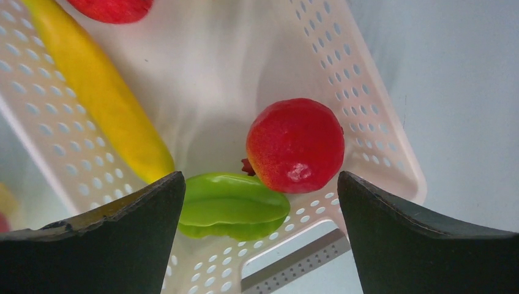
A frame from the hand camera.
Which way, left or right, should the banana near (98, 92) be dragged across the image to reach the red apple near (295, 146)?
Right
Assuming the gripper stays put, which way should the basket near (367, 92) be moved to align with it? Answer left or right.
Left
On the screen, to get to the red apple near (295, 146), which vertical direction does the basket near (367, 92) need to take?
Down
